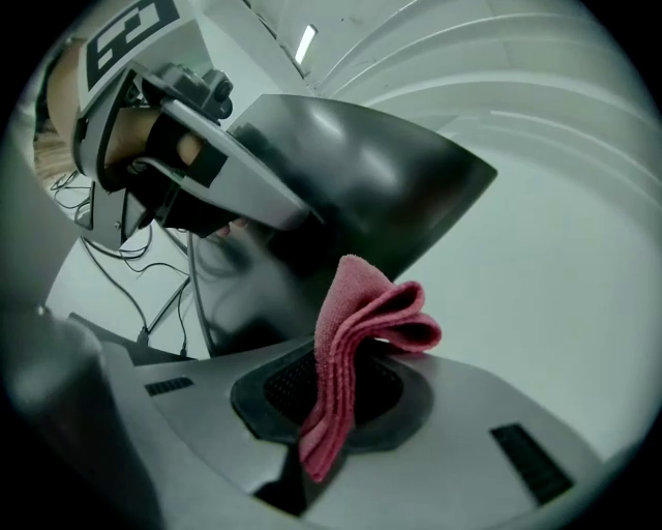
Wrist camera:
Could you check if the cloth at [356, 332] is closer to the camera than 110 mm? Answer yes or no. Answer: Yes.
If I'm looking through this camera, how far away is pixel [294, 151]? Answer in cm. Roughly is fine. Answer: ~15 cm.
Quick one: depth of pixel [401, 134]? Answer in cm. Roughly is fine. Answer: ~12 cm.
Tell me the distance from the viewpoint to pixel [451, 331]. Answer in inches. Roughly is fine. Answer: ~6 in.
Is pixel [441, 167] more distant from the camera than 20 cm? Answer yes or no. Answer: No.
